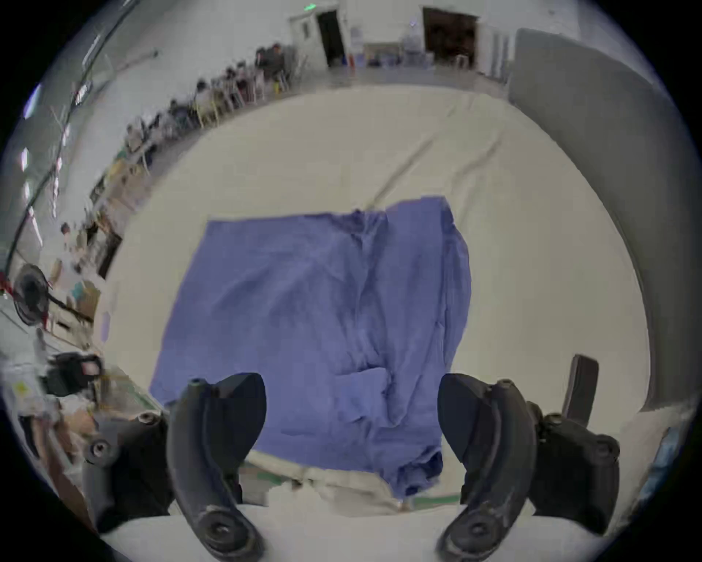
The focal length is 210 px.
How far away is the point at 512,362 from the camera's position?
210 millimetres

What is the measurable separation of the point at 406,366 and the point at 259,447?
23.6cm

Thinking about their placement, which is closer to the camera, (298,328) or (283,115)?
(298,328)

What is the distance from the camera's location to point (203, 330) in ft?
0.996

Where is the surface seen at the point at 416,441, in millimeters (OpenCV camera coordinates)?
(79, 193, 194)

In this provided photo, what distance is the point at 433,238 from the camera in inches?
12.21

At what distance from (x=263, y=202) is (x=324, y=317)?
0.315m

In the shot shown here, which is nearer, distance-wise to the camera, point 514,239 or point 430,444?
point 430,444

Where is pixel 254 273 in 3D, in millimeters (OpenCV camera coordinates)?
(-168, -13, 336)

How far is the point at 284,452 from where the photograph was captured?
8.08 inches

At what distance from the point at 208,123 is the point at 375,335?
6160 millimetres

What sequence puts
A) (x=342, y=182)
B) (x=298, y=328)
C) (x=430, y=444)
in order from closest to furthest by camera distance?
1. (x=430, y=444)
2. (x=298, y=328)
3. (x=342, y=182)

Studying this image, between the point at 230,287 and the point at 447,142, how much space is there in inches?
24.23

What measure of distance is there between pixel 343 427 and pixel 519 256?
0.368 meters

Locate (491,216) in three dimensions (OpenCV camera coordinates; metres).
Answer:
(0.257, -0.119, 0.314)

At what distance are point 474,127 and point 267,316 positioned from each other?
786mm

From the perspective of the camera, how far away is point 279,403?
0.778 feet

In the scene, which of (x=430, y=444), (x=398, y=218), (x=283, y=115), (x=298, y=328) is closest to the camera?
(x=430, y=444)

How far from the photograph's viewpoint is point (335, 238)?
0.336m

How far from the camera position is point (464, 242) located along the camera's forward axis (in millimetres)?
299

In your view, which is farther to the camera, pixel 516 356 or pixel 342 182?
pixel 342 182

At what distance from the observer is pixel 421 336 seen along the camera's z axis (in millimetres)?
251

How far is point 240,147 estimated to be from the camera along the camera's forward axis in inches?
25.13
